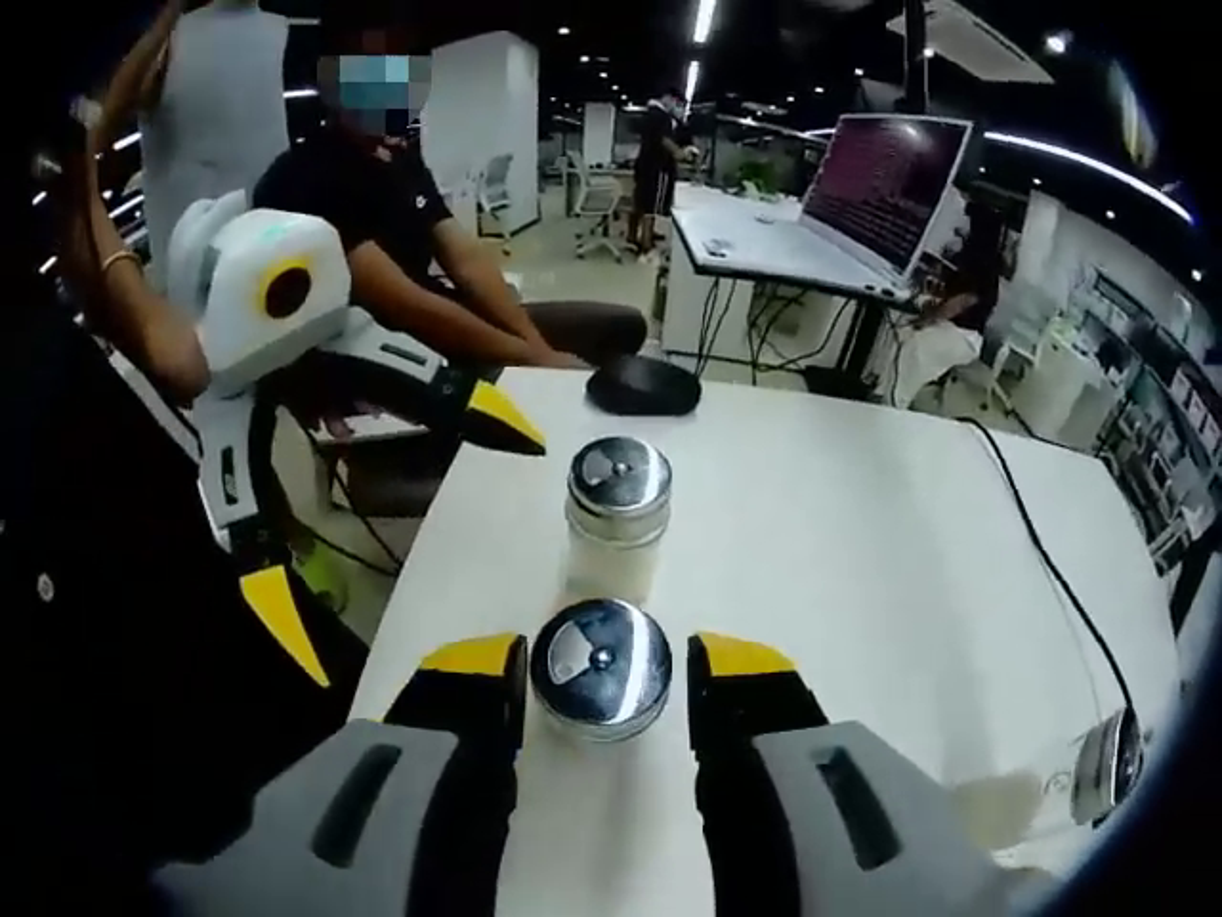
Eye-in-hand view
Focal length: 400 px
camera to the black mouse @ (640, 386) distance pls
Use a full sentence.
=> The range from the camera to the black mouse @ (640, 386) is 344 mm.
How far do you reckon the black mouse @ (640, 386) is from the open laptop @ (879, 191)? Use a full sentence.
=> The actual distance between the black mouse @ (640, 386) and the open laptop @ (879, 191) is close to 438 mm.
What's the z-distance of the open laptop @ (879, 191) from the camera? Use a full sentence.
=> The depth of the open laptop @ (879, 191) is 348 mm.
